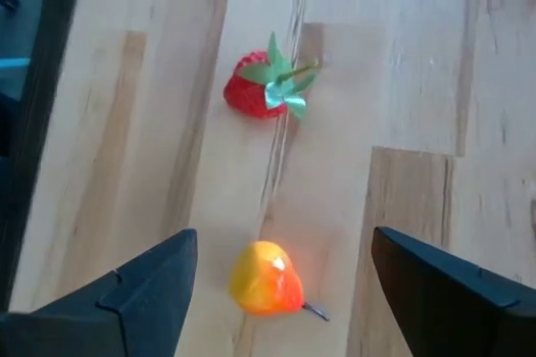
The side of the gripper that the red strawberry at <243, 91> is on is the left.
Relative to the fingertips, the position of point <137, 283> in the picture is lower.
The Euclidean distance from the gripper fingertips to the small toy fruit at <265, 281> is 1.4 inches.
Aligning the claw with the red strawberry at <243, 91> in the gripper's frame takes 0.7 inches left and 1.6 inches up.
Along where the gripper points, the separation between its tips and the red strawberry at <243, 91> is 2.4 inches.
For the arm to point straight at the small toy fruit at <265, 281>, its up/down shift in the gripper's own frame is 1.2 inches down.
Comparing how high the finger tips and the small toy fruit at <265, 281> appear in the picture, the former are higher.
